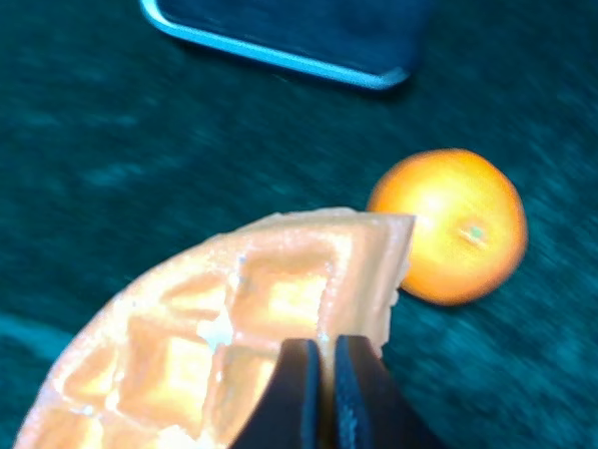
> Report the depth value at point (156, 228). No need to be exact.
0.31 m
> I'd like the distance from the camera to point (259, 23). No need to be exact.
0.28 m
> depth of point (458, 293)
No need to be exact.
0.29 m
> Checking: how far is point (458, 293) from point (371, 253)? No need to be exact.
0.18 m
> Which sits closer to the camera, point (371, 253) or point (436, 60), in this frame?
point (371, 253)
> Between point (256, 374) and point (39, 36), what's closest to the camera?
point (256, 374)
